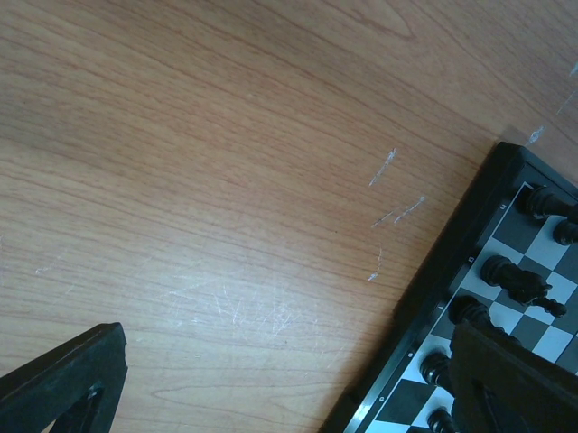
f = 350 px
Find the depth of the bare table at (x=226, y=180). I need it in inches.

Around 5.9 in

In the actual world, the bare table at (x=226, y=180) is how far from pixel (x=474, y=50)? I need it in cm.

Around 13.2 cm

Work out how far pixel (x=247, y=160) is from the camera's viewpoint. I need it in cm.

Around 15.0 cm

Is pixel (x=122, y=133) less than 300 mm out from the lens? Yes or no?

Yes

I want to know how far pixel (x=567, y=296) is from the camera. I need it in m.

Around 0.226 m

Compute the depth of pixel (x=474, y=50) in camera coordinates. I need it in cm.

Around 16.5 cm

